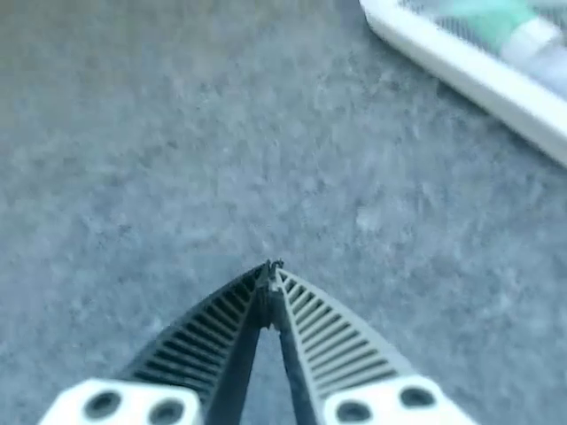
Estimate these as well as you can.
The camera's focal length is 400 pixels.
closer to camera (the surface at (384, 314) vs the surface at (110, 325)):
surface at (384, 314)
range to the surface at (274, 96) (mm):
194
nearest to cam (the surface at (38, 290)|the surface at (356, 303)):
surface at (356, 303)
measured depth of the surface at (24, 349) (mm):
179
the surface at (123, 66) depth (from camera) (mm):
230
